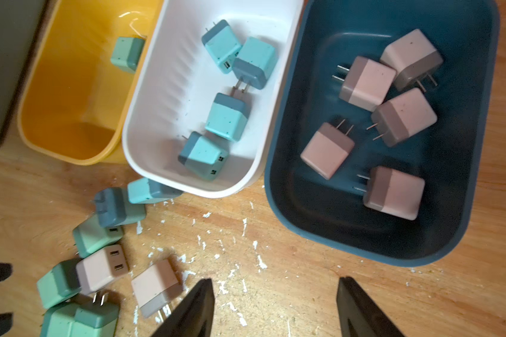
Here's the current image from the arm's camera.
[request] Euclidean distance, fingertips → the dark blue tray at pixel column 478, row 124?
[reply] The gap between the jaw tips and the dark blue tray at pixel column 478, row 124 is about 7.6 inches.
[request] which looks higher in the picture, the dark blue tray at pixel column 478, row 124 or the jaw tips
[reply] In the picture, the dark blue tray at pixel column 478, row 124 appears higher than the jaw tips.
